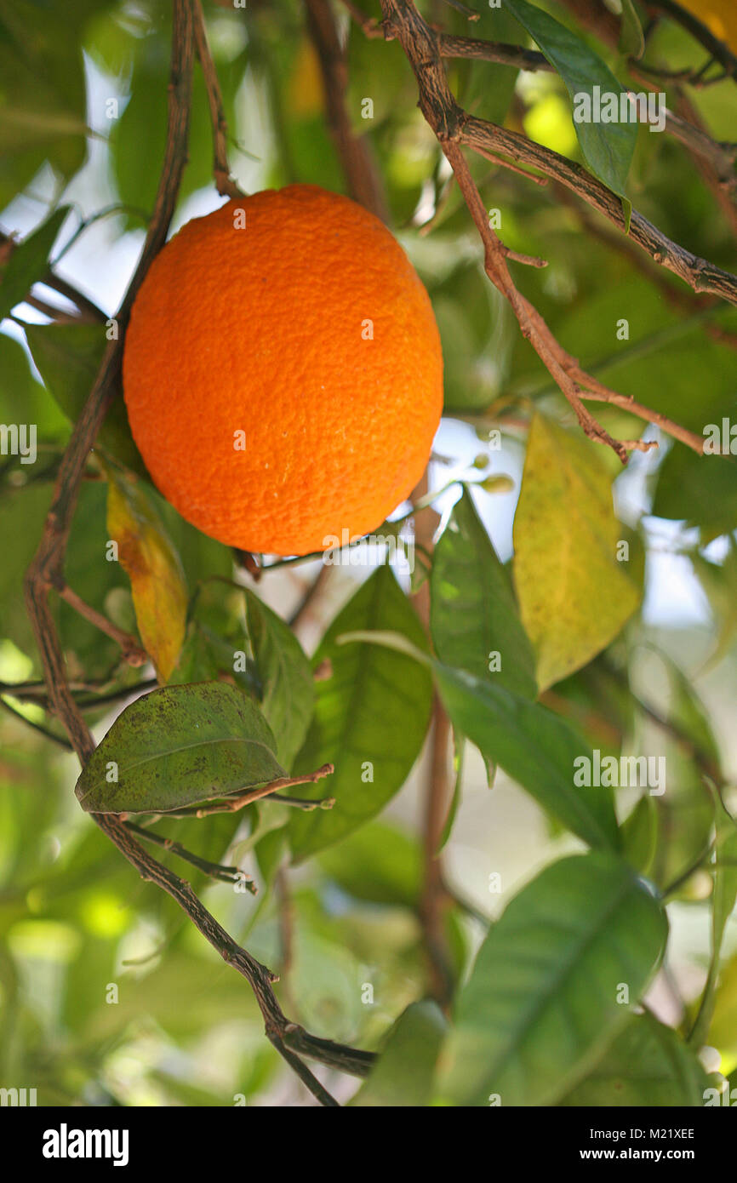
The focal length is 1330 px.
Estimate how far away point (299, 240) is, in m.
0.29
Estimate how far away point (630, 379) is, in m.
0.43
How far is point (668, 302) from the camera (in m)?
0.45
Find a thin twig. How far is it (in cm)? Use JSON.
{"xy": [260, 795], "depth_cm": 27.9}
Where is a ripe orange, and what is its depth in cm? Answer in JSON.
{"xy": [282, 373], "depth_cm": 28.7}
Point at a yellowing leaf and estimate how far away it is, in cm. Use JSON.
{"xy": [568, 552], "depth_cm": 33.5}
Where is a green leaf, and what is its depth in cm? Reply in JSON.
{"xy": [363, 716], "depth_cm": 37.4}
